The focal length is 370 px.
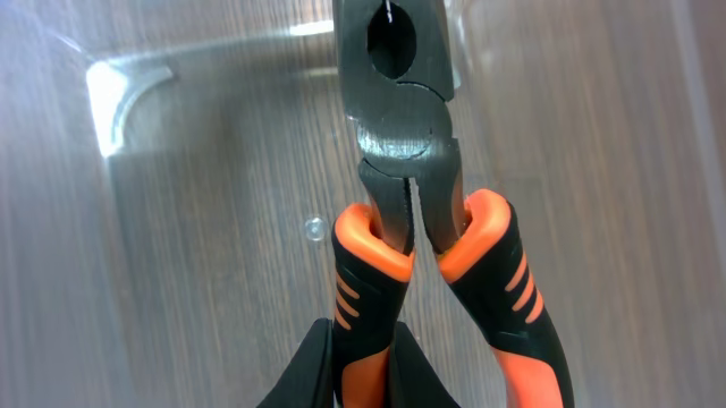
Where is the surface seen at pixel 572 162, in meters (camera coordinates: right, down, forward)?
(0.097, -0.018, 0.168)

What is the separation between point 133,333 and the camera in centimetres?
14.7

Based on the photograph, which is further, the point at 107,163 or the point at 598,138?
the point at 598,138

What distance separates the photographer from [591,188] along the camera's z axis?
0.168 metres

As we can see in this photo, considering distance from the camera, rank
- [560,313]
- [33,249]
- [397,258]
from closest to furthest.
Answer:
[397,258] < [33,249] < [560,313]

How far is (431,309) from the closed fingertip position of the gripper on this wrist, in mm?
73

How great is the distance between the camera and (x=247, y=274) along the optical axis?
152 millimetres

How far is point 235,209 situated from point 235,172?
0.050 feet

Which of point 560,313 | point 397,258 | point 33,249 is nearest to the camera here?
point 397,258

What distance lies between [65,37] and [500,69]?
0.604 ft

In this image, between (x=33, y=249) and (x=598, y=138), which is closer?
(x=33, y=249)

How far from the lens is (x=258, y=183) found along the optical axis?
0.504 ft

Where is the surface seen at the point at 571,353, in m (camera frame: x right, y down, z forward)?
(0.096, 0.068, 0.166)

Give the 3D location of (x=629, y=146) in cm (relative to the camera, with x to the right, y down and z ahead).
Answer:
(12.6, -2.6, 17.1)

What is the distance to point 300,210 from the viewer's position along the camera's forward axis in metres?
0.155

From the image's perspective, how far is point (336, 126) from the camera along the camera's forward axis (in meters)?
0.157

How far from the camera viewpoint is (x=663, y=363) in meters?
0.170

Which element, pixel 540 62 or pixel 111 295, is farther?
pixel 540 62

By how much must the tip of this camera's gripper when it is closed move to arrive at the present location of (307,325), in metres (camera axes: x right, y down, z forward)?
(-0.022, 0.017, 0.060)

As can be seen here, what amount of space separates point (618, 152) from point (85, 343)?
245 mm

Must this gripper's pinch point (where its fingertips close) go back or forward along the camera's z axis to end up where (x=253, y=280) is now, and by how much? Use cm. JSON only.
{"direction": "forward", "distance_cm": 5.8}

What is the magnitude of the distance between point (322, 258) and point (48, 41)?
0.142 metres

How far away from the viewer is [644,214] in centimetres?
17.1

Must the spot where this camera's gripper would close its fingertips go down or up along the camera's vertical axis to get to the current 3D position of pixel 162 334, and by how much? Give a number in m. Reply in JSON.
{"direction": "down", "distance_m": 0.019}

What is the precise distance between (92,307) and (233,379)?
63 millimetres

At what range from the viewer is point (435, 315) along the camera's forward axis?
160 millimetres

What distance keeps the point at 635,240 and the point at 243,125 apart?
0.185 metres
